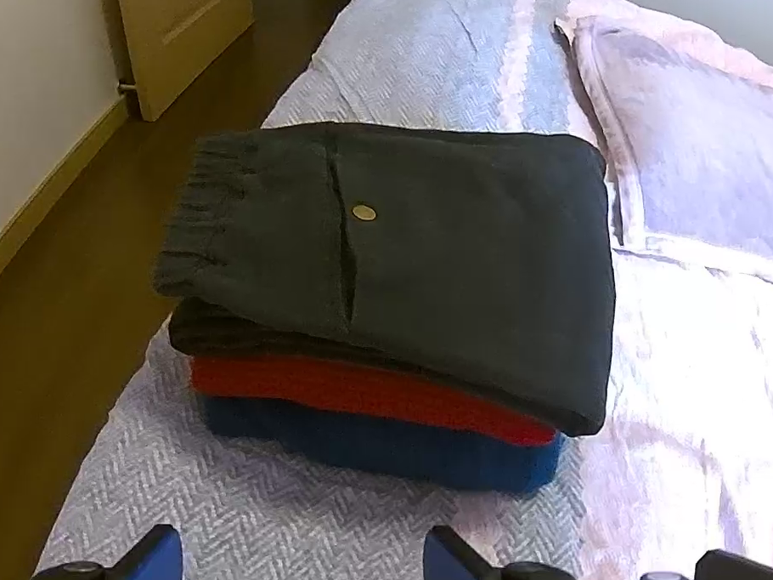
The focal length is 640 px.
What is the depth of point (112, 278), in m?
1.359
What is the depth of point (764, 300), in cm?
58.3
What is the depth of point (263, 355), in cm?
40.3
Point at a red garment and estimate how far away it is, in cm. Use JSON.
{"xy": [326, 384], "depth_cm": 40.0}
